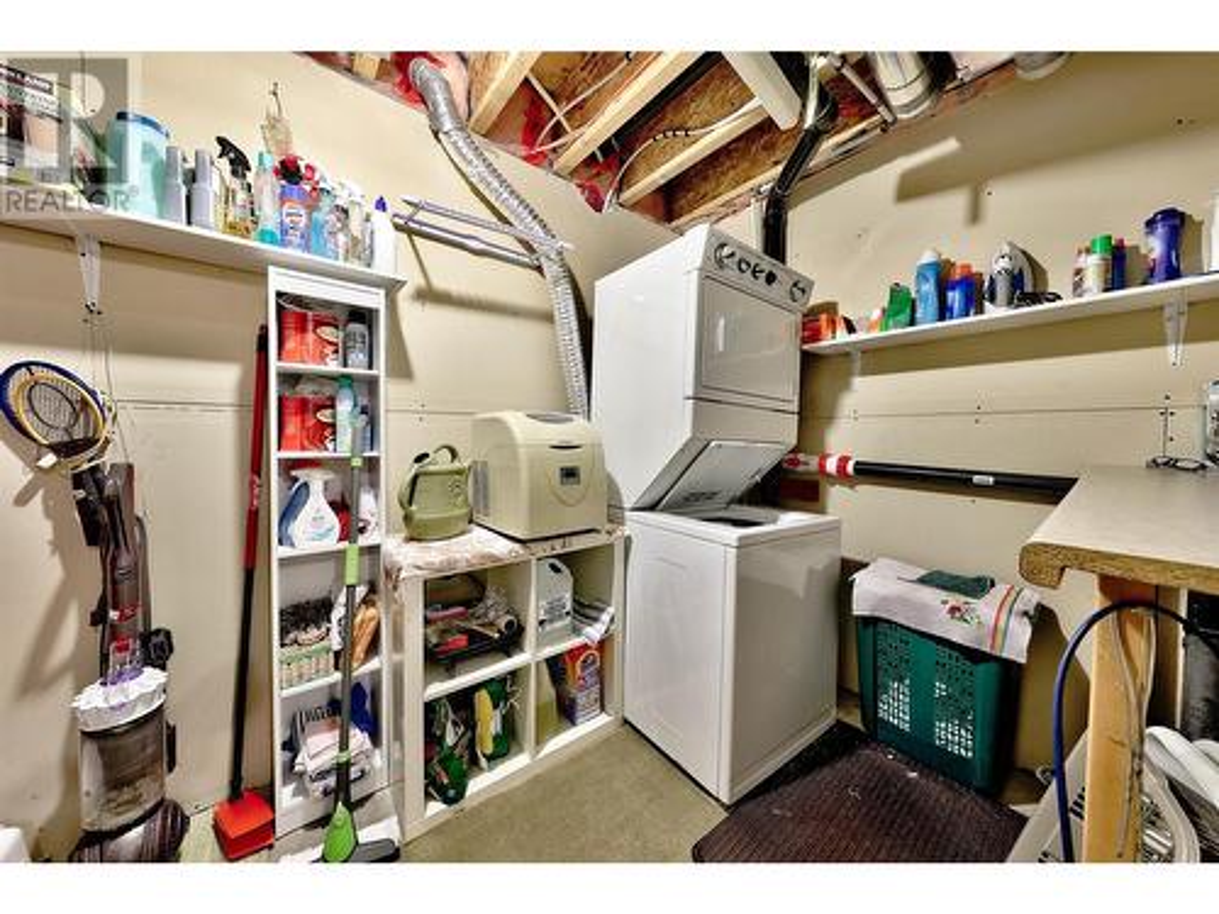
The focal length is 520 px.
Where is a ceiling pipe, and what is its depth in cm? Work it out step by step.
Location: (798, 162)
Endpoints: (766, 254), (820, 59)
Size in pixels = sqrt((820 - 766)^2 + (254 - 59)^2) = 202 px
True size ≈ 60.5 cm
Depth = focal length * true size / size in pixels = 520 * 60.5 / 202 = 155.7 cm
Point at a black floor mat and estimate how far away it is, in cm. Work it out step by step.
Location: (861, 812)
Endpoints: (705, 834), (1022, 817)
Size in pixels = sqrt((1022 - 705)^2 + (834 - 817)^2) = 317 px
True size ≈ 79.3 cm
Depth = focal length * true size / size in pixels = 520 * 79.3 / 317 = 130.1 cm
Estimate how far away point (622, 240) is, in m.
2.078
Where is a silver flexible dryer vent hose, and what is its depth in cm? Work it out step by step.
Location: (515, 215)
Endpoints: (420, 57), (586, 418)
Size in pixels = sqrt((586 - 420)^2 + (418 - 57)^2) = 397 px
True size ≈ 118.5 cm
Depth = focal length * true size / size in pixels = 520 * 118.5 / 397 = 155.2 cm
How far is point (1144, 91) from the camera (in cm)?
127.9
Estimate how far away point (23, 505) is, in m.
1.101
